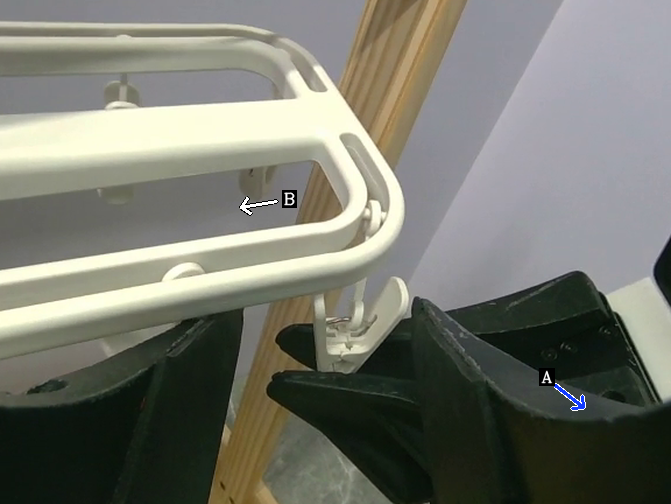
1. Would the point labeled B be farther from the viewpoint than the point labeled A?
Yes
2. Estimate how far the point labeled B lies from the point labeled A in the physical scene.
It's about 42.0 centimetres.
